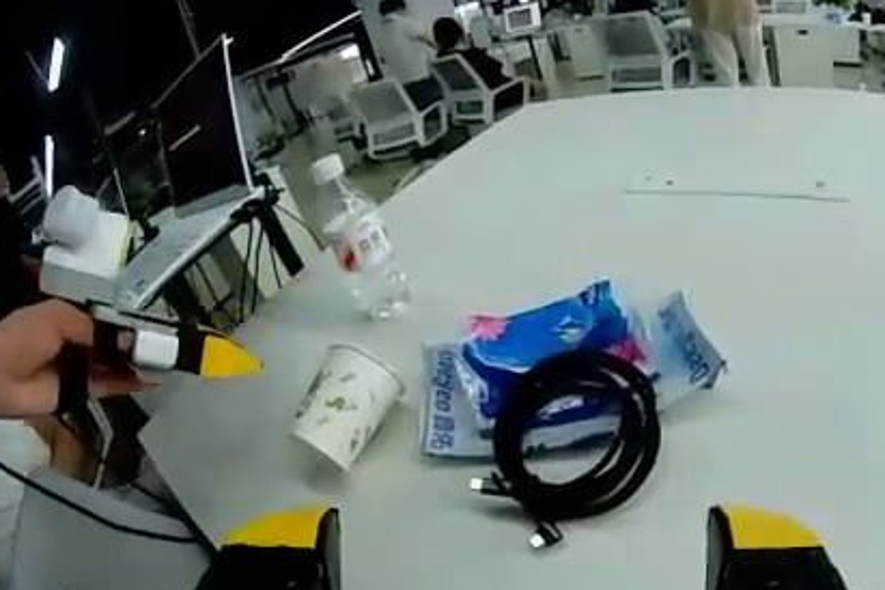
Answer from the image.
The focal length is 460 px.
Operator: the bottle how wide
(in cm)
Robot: About 5.5cm across.
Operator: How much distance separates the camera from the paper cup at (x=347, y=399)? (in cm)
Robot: 29.9cm or so.
